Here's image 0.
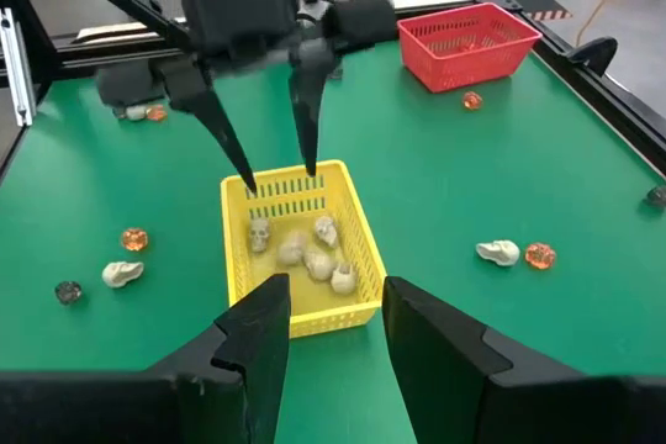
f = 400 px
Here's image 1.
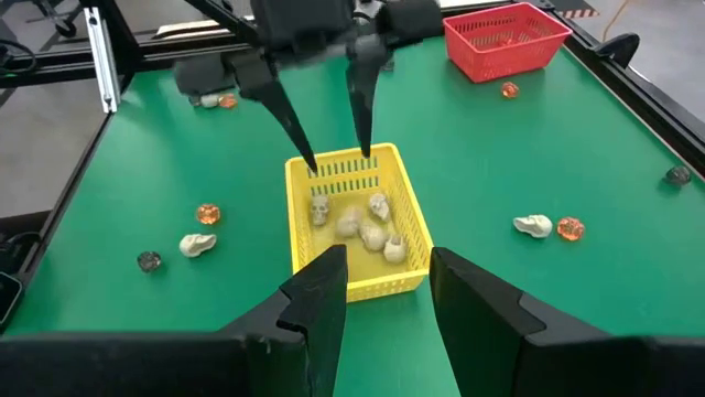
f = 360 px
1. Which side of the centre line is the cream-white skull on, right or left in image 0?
left
